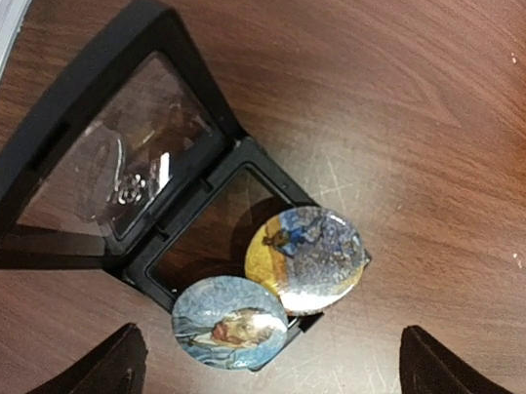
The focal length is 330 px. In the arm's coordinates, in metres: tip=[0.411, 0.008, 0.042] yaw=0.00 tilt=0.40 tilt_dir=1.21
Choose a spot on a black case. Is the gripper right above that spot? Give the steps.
Black case: at (146, 28)
Where the gripper would land: (265, 322)
Offset right in the image ≈ -0.028 m
Offset up in the image ≈ 0.082 m
Image right, in the arm's axes = (cos(yaw), sin(yaw)) = (cos(0.00), sin(0.00)) = (1.000, 0.000)
Image up, in the arm's axes = (-sin(yaw), cos(yaw)) = (0.000, 1.000)
Move = offset right × image right + offset up × image up = -0.028 × (1.000, 0.000) + 0.082 × (0.000, 1.000) = (-0.028, 0.082) m
Target = tip + move = (0.411, 0.008) + (-0.028, 0.082) = (0.383, 0.090) m
Distance to move = √((-0.028)² + 0.082²) = 0.087 m
Lined up (within 0.02 m)? 0.087 ≥ 0.02, so no
